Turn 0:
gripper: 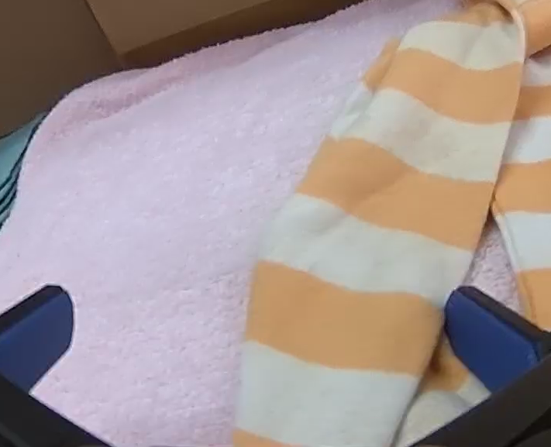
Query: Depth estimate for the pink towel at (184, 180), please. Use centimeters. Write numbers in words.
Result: Twenty-six centimetres.
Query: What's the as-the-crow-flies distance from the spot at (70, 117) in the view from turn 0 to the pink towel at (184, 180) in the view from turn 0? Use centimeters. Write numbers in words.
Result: Thirteen centimetres.
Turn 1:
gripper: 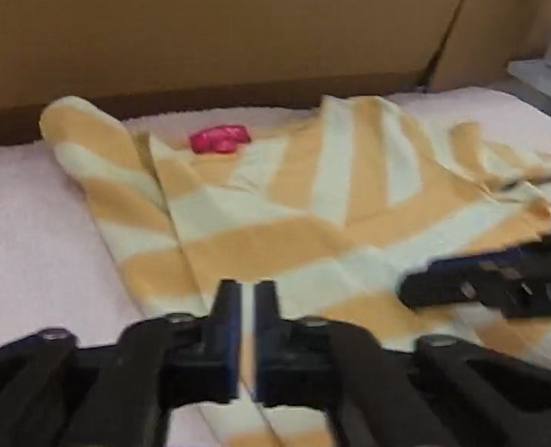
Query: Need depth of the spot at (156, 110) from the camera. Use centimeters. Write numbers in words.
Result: Forty-one centimetres.
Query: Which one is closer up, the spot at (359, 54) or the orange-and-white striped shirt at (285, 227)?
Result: The orange-and-white striped shirt at (285, 227).
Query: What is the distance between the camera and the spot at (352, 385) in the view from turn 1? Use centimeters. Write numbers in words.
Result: Eight centimetres.
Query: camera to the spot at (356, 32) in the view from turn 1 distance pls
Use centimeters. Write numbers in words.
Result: Forty-seven centimetres.
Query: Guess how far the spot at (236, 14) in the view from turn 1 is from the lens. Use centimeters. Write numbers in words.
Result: Thirty-nine centimetres.
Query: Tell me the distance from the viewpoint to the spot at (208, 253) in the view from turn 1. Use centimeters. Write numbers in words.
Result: Twenty-seven centimetres.
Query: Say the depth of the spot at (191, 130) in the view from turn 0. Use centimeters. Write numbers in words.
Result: Twenty-nine centimetres.
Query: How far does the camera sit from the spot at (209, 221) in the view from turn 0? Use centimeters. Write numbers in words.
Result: Twenty-three centimetres.
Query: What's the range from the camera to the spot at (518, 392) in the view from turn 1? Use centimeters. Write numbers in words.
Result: Eight centimetres.
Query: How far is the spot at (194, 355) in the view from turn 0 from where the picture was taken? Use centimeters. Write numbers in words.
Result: Eighteen centimetres.
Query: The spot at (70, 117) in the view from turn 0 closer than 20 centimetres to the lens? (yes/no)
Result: No.
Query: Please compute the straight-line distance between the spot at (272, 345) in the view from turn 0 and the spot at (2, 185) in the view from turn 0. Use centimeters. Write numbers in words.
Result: Twenty-six centimetres.
